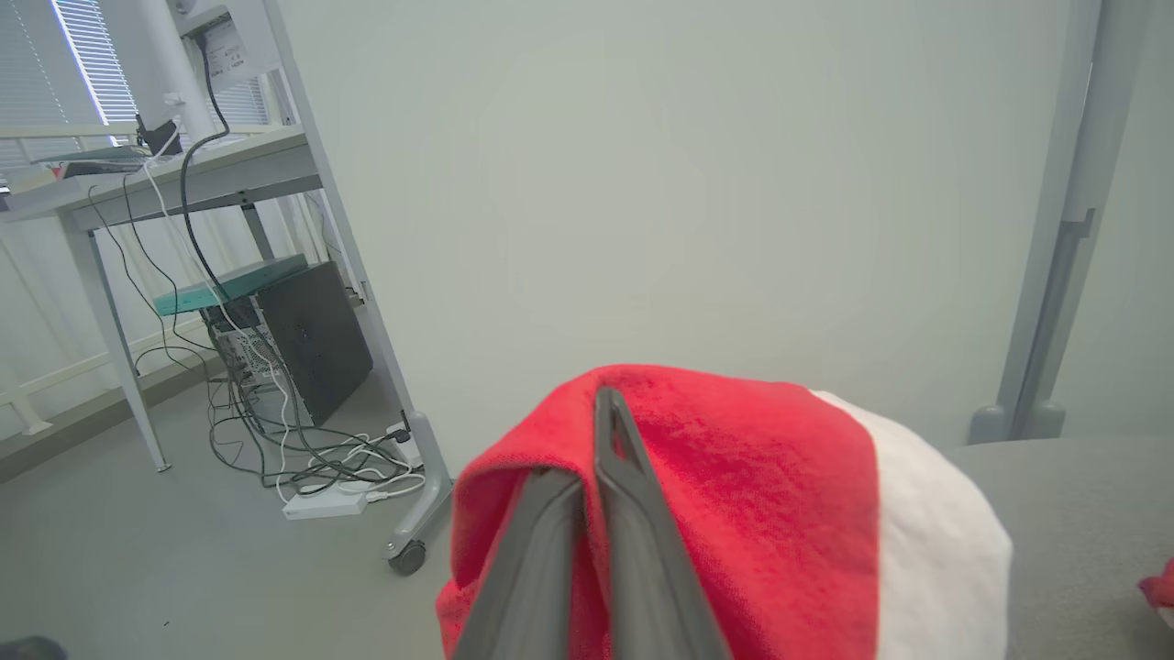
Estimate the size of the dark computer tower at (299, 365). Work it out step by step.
Physical span ≈ 46.7 cm
Edge pixels: (267, 285), (322, 422)
Span in pixels = √((322 - 267)² + (422 - 285)²) = 148 px
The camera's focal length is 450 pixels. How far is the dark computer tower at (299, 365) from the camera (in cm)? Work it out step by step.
Distance from the camera = focal length × physical span / span in pixels = 450 × 46.7 / 148 = 142.0 cm
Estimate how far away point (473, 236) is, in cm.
70.0
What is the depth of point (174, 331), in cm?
193.8
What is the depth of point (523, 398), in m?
0.811
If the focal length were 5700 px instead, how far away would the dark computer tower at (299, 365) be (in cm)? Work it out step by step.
Distance from the camera = focal length × physical span / span in pixels = 5700 × 46.7 / 148 = 1798.6 cm
